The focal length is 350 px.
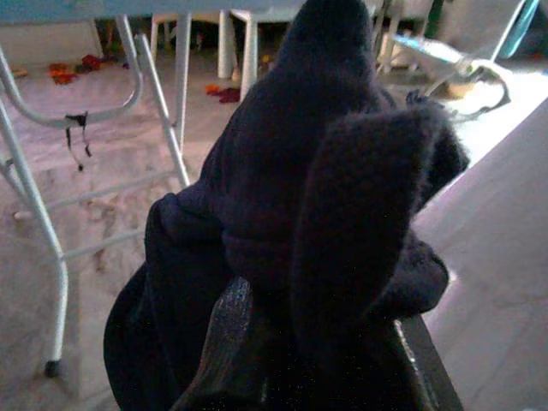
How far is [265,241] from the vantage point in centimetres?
6.5

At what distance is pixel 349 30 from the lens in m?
0.072

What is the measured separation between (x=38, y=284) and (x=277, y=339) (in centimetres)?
104.6

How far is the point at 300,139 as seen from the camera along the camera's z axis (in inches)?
2.55

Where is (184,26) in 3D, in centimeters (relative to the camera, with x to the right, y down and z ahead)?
(-17.8, -34.5, 66.8)

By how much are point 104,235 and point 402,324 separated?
1.089 meters

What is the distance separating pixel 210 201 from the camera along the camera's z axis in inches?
3.82

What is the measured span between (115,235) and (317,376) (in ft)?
3.143

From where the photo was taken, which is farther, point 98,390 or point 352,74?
point 98,390

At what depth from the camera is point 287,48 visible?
0.074 meters

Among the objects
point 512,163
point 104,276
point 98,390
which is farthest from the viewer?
point 104,276

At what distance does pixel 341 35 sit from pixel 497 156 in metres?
0.373

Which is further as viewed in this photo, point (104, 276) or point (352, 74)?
point (104, 276)

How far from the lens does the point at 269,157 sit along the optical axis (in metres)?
0.066

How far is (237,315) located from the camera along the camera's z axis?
6.2 centimetres

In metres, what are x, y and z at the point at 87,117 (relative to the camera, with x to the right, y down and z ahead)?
(-0.422, -0.191, 0.767)

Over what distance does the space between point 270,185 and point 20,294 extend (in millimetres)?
1053

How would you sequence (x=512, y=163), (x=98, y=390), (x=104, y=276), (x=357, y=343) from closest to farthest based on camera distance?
(x=357, y=343)
(x=512, y=163)
(x=98, y=390)
(x=104, y=276)

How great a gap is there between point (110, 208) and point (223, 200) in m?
1.137

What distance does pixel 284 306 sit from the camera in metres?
0.064

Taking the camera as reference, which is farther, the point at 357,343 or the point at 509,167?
the point at 509,167

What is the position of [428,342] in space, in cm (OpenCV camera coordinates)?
(2.8, 2.6, 6.3)

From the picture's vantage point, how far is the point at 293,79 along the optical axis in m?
0.069
